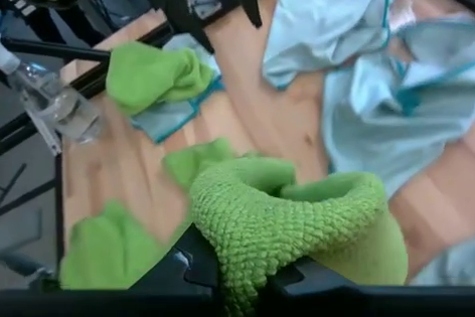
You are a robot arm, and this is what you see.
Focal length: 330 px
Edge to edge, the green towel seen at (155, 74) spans 174 millimeters.
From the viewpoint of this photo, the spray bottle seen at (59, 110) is 614 millimeters away.
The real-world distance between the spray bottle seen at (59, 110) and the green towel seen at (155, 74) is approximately 192 millimeters.
